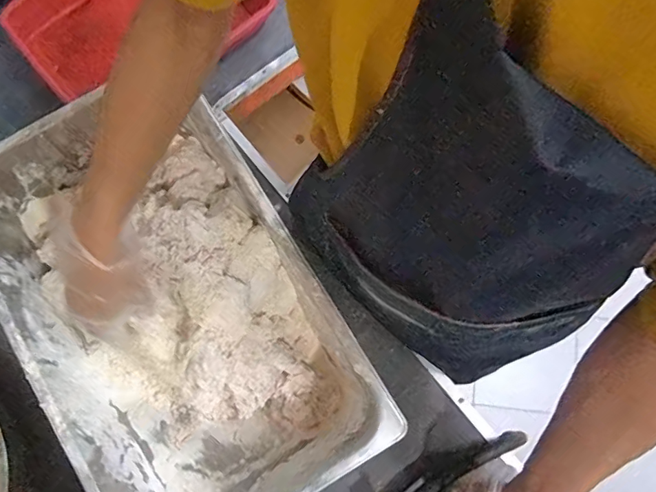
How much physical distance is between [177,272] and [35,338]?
0.592ft

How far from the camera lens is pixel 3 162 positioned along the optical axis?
1.820 ft

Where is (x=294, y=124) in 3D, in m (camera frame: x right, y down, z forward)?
(-0.080, -0.282, 1.131)

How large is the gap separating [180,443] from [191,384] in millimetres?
113

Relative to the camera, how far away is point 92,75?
791mm

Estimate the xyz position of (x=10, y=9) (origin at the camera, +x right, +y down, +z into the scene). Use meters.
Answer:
(-0.473, -0.351, 0.698)

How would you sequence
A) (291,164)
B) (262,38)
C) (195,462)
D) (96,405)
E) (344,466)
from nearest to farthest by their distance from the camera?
(344,466)
(96,405)
(195,462)
(262,38)
(291,164)

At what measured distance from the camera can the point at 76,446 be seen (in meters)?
0.472

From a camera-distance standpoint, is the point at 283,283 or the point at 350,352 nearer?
the point at 350,352

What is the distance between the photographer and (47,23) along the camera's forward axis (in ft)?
2.402

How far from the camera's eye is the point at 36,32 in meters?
0.726

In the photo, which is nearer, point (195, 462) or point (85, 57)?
point (195, 462)

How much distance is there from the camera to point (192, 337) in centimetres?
56.2

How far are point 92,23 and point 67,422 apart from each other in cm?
63.3

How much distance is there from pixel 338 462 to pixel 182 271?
0.277m

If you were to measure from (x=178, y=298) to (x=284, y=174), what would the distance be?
23.21 inches

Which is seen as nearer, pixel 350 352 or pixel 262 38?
pixel 350 352

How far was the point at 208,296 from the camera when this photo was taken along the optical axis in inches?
21.84

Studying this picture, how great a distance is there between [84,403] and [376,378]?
0.342m

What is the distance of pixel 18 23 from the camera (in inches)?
27.80

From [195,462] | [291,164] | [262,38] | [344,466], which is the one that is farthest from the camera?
[291,164]

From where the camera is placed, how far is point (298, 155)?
1.136 meters

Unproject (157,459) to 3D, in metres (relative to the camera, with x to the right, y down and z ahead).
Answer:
(-0.230, 0.289, 0.603)
